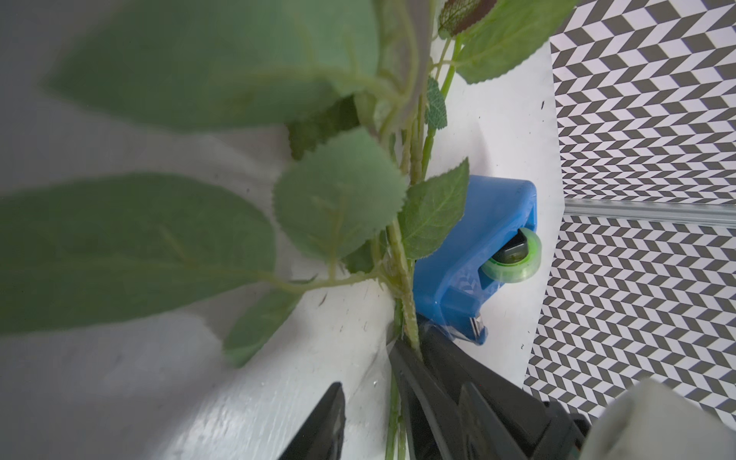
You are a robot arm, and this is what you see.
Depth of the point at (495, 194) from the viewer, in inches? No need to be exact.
7 inches
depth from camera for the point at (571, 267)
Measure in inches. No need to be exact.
26 inches
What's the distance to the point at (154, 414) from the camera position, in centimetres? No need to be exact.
7 centimetres
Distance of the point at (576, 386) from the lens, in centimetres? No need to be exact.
60 centimetres
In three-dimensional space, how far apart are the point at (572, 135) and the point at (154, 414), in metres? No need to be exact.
0.61 metres
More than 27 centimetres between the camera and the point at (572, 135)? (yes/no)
Yes
